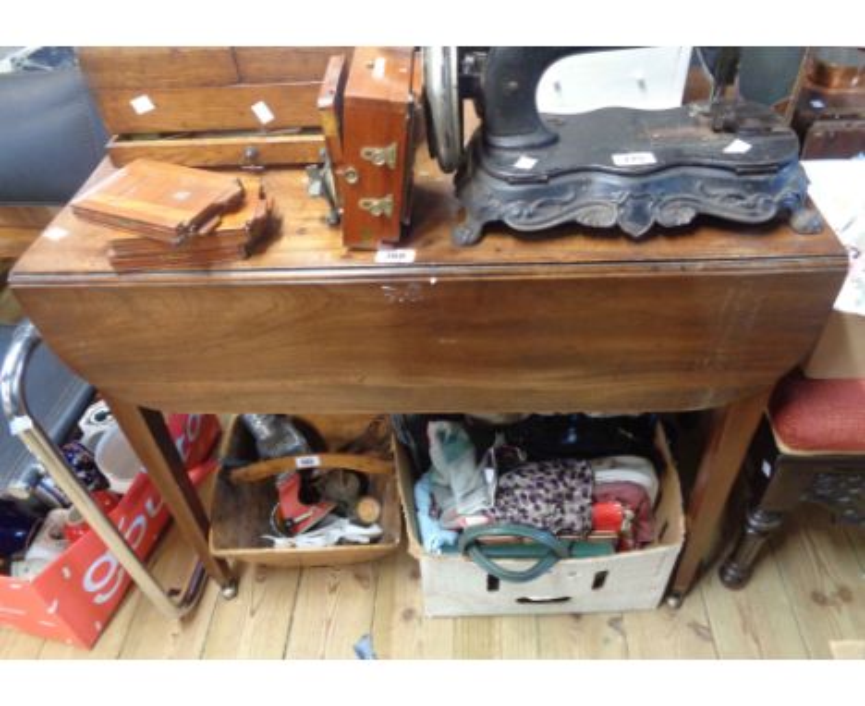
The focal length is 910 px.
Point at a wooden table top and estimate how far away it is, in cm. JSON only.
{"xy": [433, 248], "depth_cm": 103.5}
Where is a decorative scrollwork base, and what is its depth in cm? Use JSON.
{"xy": [631, 198], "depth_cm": 101.4}
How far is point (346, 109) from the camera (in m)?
0.957
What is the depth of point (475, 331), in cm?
105.8
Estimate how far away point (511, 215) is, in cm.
102.2
